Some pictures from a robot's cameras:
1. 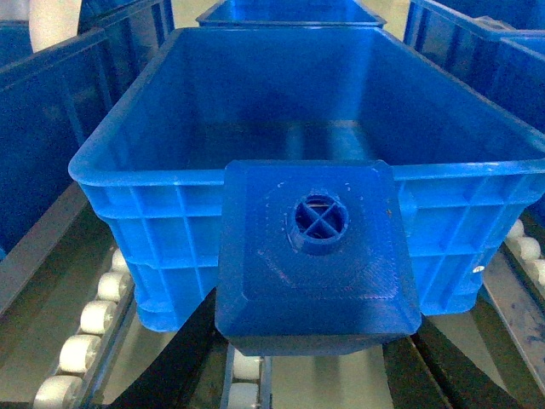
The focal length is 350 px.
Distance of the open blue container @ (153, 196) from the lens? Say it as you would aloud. twenty centimetres
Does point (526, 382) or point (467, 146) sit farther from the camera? point (467, 146)
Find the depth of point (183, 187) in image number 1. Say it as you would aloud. twenty centimetres
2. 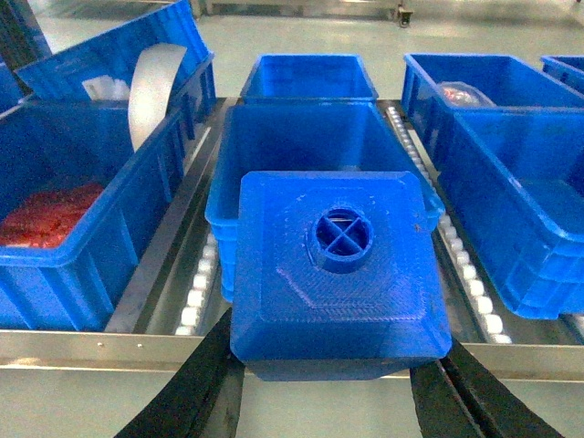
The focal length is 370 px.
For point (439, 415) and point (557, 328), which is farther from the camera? point (557, 328)
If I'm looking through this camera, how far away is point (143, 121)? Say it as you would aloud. seventy-seven centimetres
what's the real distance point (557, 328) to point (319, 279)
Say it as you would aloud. sixty-six centimetres
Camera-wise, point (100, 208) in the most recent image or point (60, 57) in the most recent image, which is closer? point (100, 208) in the most recent image
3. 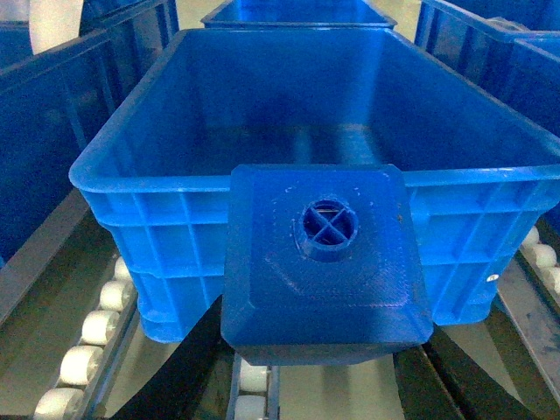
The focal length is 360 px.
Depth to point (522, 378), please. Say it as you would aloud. twenty-eight centimetres
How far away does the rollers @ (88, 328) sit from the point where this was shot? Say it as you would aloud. thirty-one centimetres
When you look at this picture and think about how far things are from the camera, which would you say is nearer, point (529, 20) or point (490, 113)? point (490, 113)
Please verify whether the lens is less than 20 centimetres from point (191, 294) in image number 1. no
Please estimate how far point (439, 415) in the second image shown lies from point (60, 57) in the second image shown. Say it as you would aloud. ninety-six centimetres
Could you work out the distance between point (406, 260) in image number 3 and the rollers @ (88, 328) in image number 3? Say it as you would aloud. thirty-two centimetres
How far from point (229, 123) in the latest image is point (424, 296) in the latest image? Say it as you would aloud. fifty-seven centimetres
